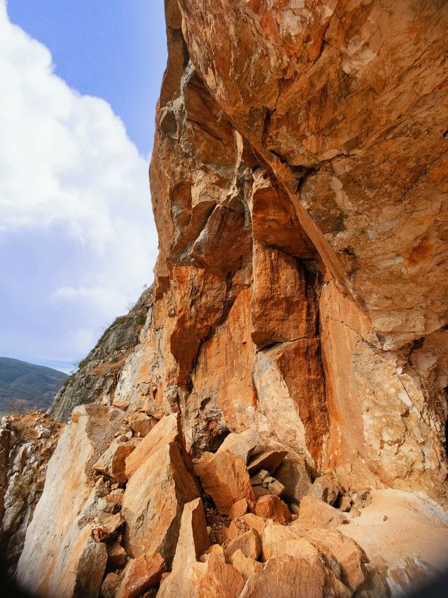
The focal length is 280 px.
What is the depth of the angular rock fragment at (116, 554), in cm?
319.9
